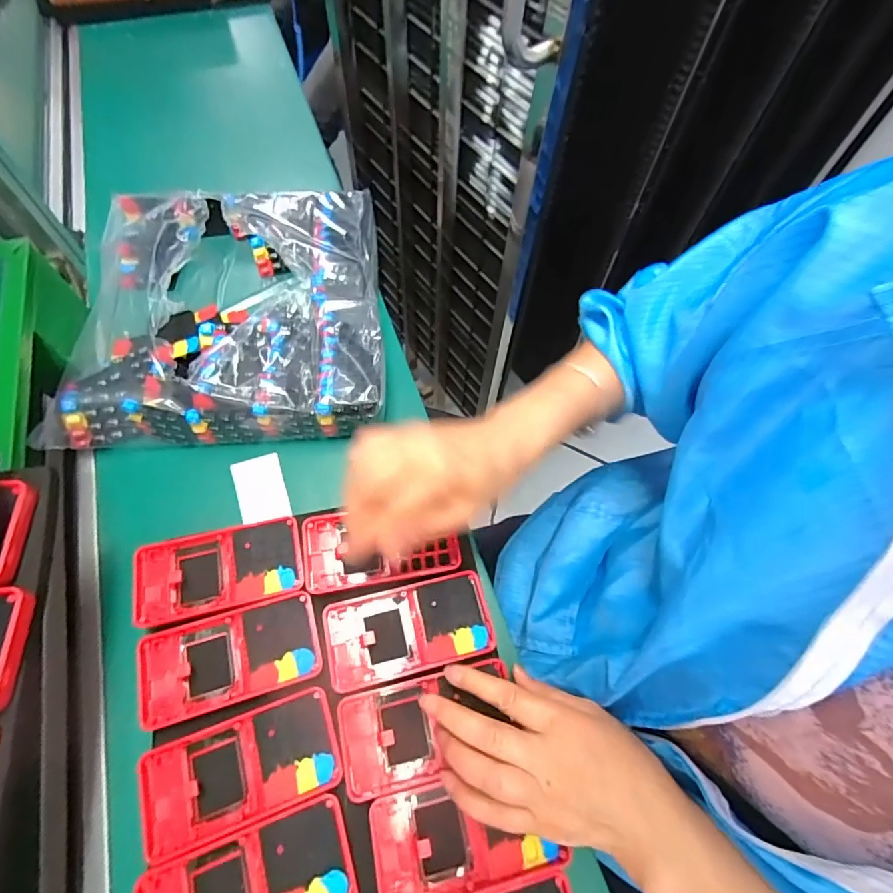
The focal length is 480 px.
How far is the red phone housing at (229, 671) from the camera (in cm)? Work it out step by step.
Endpoints: (136, 687), (317, 634)
True size ≈ 13.5 cm
Apparent size = sqrt((317 - 136)^2 + (687 - 634)^2) = 189 px
Depth = focal length * true size / apparent size = 480 * 13.5 / 189 = 34.3 cm
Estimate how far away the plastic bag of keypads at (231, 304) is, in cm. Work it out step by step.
Endpoints: (55, 393), (385, 393)
True size ≈ 32.7 cm
Apparent size = 385 - 55 = 330 px
Depth = focal length * true size / apparent size = 480 * 32.7 / 330 = 47.6 cm
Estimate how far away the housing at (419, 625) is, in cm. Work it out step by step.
Endpoints: (326, 652), (487, 611)
True size ≈ 12.6 cm
Apparent size = sqrt((487 - 326)^2 + (652 - 611)^2) = 166 px
Depth = focal length * true size / apparent size = 480 * 12.6 / 166 = 36.4 cm
